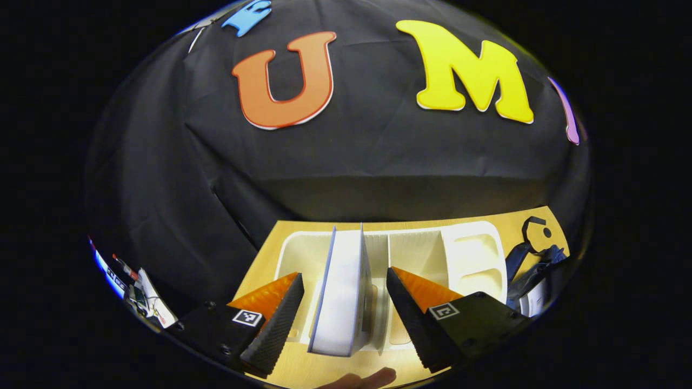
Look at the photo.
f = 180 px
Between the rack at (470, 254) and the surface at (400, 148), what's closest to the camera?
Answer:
rack at (470, 254)
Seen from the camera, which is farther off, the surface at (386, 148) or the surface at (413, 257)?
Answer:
surface at (386, 148)
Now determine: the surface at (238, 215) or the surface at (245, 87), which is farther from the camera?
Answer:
surface at (238, 215)
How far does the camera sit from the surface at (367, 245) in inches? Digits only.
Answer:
9.4
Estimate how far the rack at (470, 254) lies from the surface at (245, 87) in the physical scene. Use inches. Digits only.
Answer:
23.9
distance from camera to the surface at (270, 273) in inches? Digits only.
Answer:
14.3
